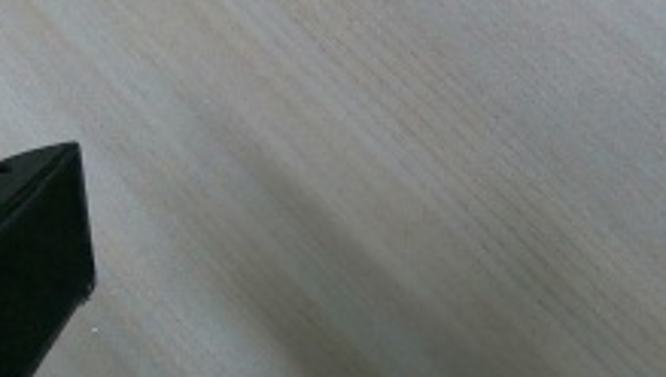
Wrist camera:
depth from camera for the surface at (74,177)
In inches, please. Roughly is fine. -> It's about 3 inches away.
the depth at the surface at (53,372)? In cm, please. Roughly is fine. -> It's about 13 centimeters away.
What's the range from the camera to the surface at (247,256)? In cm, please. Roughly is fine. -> Around 13 centimeters.
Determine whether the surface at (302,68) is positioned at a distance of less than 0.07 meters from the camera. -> No.
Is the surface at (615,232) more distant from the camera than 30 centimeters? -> No.
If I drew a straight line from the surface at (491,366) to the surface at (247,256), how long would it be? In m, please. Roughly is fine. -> Estimated: 0.05 meters.
